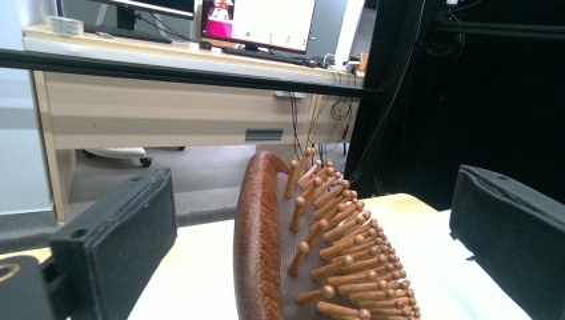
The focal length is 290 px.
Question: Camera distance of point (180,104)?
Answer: 1248 millimeters

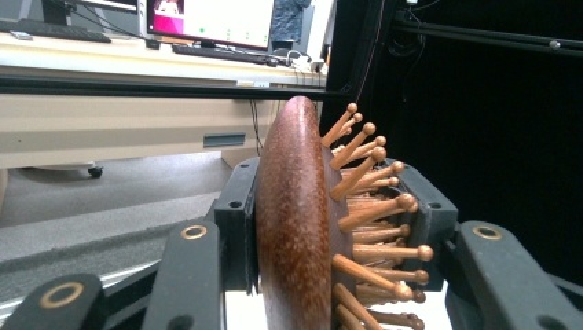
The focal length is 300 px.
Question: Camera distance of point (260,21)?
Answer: 1564 millimeters

